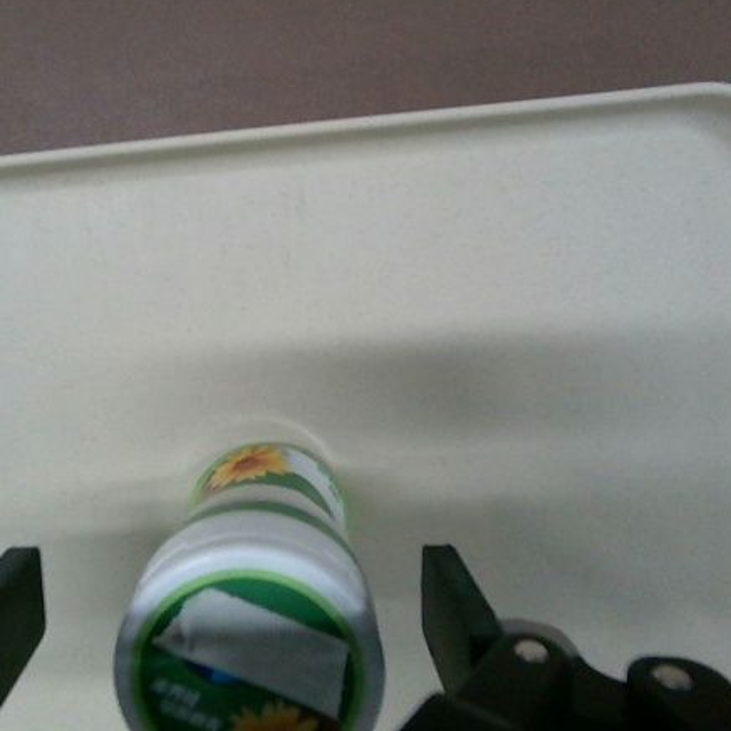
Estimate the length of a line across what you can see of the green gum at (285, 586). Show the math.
Actual size ~ 4.7 cm
Edge pixels: (136, 586), (368, 586)
Apparent size = 368 - 136 = 232 px
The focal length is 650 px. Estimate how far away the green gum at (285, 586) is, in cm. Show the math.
Distance from the camera = focal length * actual size / apparent size = 650 * 4.7 / 232 = 13.2 cm
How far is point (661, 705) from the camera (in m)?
0.084
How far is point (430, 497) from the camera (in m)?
0.207
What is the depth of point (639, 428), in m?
0.203
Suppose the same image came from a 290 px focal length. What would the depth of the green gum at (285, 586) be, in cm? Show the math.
Distance from the camera = focal length * actual size / apparent size = 290 * 4.7 / 232 = 5.9 cm
